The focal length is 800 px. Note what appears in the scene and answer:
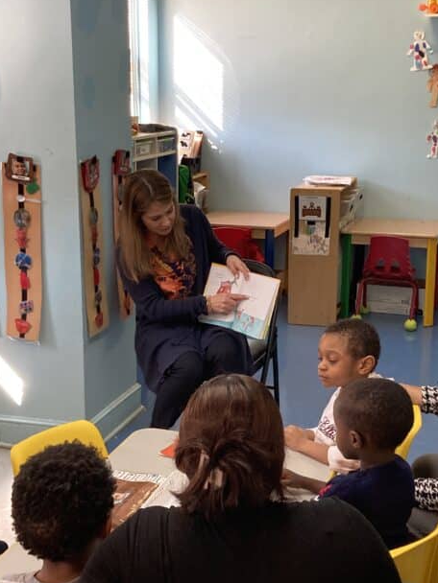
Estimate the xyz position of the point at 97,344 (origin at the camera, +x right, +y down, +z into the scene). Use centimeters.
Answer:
(-52, 23, 342)

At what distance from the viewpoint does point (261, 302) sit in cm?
298

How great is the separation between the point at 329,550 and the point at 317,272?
173 inches

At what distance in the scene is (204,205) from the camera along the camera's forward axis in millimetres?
6138

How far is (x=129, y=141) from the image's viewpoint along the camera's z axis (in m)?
3.57

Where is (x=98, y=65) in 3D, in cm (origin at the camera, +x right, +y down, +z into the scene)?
(-49, -91, 323)

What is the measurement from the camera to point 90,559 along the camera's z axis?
1.06m

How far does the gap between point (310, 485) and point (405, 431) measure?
0.24 metres

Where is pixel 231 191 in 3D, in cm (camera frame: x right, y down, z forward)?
(10, -78, 620)

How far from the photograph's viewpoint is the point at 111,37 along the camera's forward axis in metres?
3.32

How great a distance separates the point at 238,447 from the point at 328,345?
1.11 metres

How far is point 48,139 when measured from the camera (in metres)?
3.13

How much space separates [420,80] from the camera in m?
5.56

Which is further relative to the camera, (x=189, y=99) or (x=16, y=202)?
(x=189, y=99)

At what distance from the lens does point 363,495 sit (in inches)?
61.0

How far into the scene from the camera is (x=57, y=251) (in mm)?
3224

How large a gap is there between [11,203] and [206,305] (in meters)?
0.93

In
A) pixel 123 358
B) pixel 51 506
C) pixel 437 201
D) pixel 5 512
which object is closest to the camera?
pixel 51 506

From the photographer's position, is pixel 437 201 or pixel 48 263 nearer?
pixel 48 263

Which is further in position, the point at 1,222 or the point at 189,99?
the point at 189,99

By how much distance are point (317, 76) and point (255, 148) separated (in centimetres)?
70

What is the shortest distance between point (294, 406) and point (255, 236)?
74.4 inches

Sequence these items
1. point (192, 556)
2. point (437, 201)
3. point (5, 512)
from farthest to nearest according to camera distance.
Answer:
1. point (437, 201)
2. point (5, 512)
3. point (192, 556)
